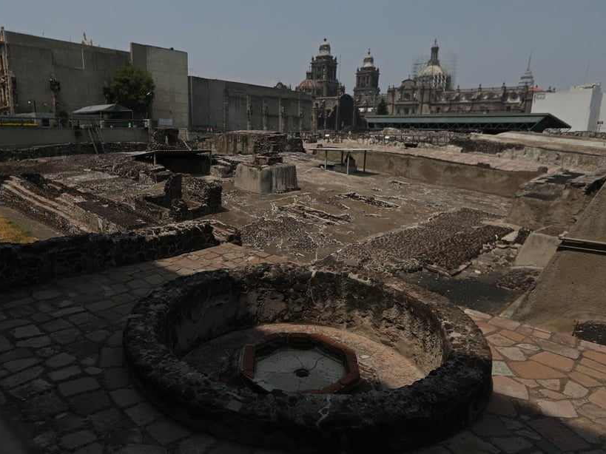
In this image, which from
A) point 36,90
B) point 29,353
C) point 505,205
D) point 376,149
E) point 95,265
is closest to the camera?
point 29,353

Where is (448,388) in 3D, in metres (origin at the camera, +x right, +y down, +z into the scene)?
(1.03, 1.15, 3.02)

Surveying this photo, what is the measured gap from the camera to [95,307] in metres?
4.69

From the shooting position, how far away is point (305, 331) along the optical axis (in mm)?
5340

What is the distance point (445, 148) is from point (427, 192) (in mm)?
10078

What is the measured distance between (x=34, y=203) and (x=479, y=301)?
527 inches

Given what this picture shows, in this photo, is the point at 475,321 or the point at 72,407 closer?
the point at 72,407

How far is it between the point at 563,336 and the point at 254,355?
11.0 ft

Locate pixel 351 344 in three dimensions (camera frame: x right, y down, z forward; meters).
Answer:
(0.58, 1.43, 5.16)

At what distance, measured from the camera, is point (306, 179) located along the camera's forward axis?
20.5 m

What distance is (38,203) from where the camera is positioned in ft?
44.5

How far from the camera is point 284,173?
17548 millimetres

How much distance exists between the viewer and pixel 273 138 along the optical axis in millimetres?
27143

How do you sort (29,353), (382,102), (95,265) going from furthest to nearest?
(382,102) > (95,265) > (29,353)

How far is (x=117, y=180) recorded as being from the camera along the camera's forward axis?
1751 centimetres

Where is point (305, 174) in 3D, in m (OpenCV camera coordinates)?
(0.15, -2.65, 21.58)

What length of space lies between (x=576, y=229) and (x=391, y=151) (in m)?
19.0

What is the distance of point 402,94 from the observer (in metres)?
78.7

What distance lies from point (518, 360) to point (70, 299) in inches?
189

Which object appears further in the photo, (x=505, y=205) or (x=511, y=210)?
(x=505, y=205)

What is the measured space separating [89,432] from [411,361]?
3.35 metres

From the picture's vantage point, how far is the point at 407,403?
9.40 ft

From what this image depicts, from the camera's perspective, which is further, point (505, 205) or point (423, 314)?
point (505, 205)
